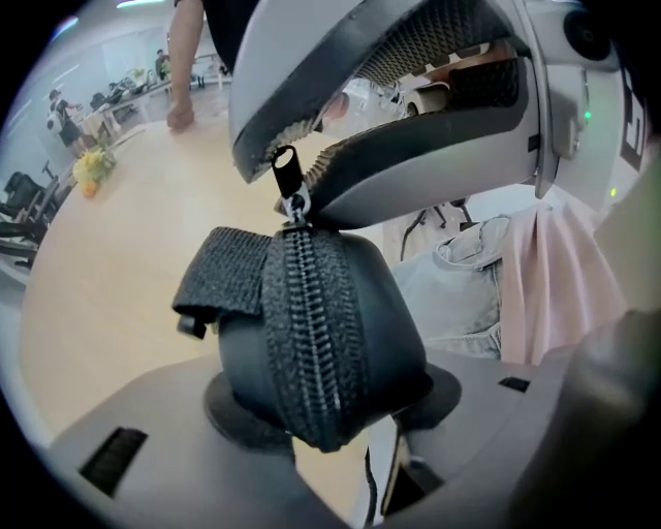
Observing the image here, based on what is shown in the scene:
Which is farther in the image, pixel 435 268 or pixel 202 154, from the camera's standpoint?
pixel 202 154

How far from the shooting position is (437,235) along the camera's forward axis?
1406mm

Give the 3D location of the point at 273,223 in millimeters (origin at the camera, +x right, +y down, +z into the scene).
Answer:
(-89, -58, 228)

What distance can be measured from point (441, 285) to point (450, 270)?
0.020m

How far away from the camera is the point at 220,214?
0.208 m

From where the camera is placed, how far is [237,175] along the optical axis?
248 mm

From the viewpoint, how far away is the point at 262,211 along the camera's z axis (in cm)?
23.1

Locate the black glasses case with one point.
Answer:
(310, 319)

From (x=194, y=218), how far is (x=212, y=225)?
3.7cm

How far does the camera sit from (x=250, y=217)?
0.724ft

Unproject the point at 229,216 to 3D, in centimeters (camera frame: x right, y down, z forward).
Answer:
(-15.6, -7.0, 21.1)

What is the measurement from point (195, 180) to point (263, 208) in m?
0.161

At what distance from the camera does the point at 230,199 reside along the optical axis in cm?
22.3

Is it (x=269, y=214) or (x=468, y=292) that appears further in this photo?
(x=269, y=214)

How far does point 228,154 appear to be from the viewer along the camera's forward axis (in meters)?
0.266

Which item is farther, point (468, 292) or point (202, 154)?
point (202, 154)

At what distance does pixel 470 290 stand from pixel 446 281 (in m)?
0.032

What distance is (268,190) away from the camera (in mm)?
251
